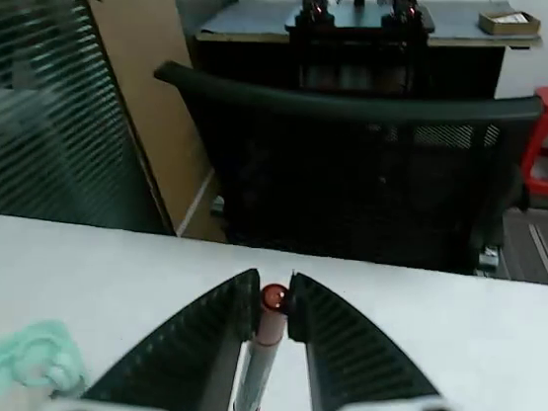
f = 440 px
From where this photo was taken, how far away is the point at (169, 351)? No need to be exact.
about 10 centimeters

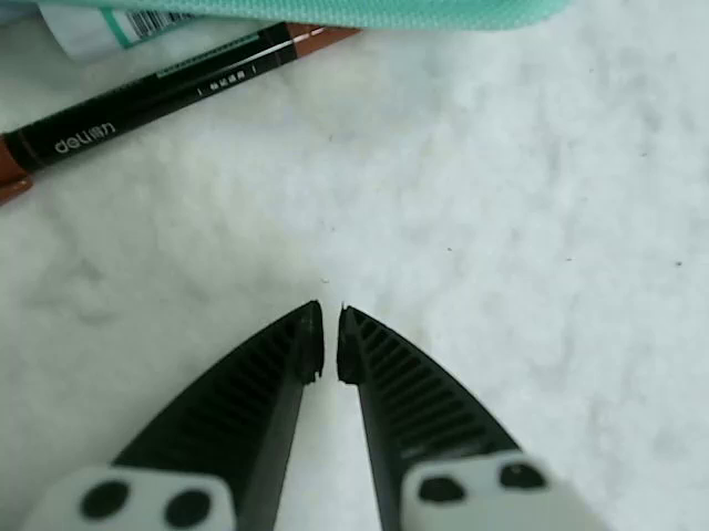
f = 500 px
From where this photo was taken, how far away is the point at (44, 449)? No need to be exact.
about 14 centimeters

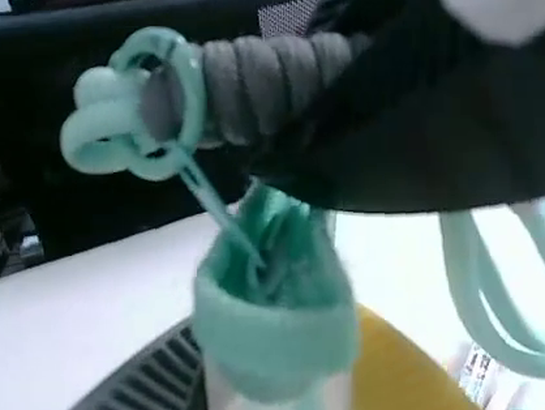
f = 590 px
From where this photo was taken, how far away is the point at (326, 25)? No need to be exact.
about 12 centimeters

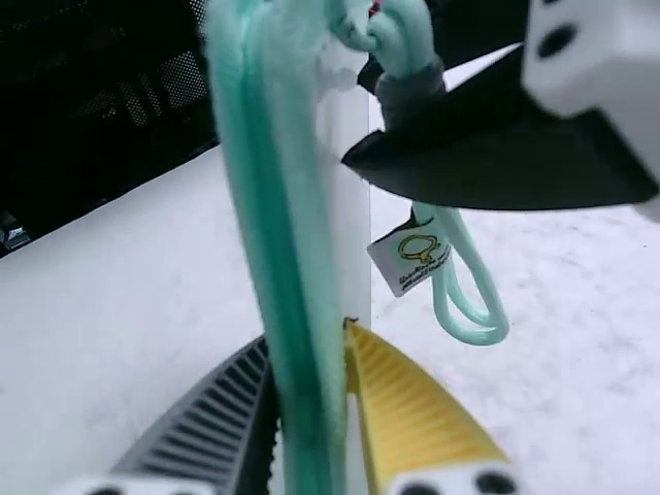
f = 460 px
From where this photo was taken, how far away is the point at (75, 448)? No need to be exact.
about 28 centimeters

